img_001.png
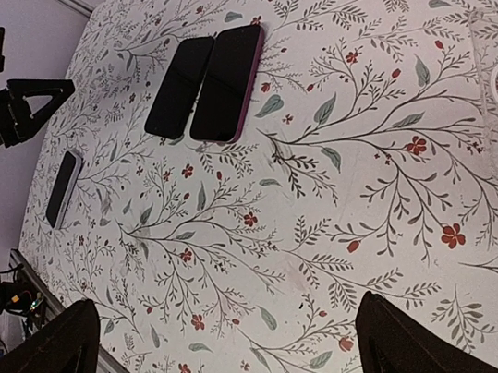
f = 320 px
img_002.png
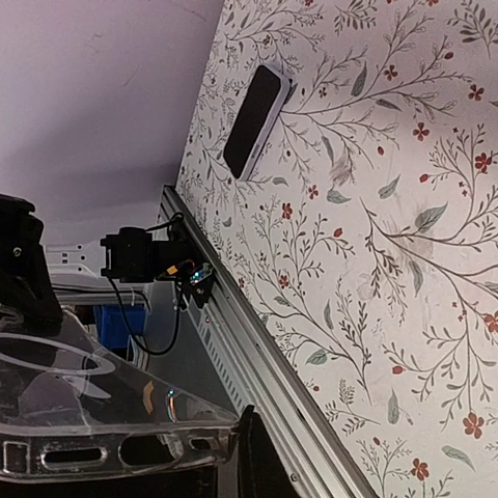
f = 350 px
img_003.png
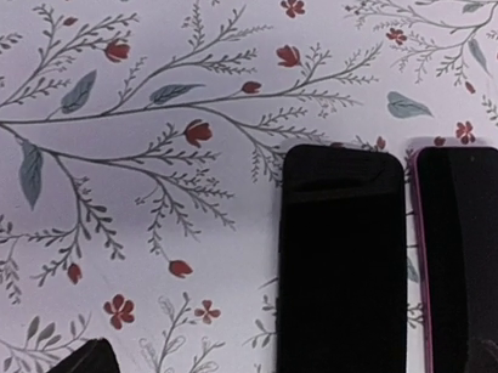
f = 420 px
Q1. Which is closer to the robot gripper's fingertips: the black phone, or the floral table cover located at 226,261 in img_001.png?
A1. floral table cover

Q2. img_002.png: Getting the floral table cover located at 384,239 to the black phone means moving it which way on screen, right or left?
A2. left

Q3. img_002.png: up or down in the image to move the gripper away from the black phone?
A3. down

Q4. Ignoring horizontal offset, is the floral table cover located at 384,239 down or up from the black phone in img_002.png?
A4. down

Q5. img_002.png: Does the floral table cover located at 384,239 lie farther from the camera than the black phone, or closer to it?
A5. closer

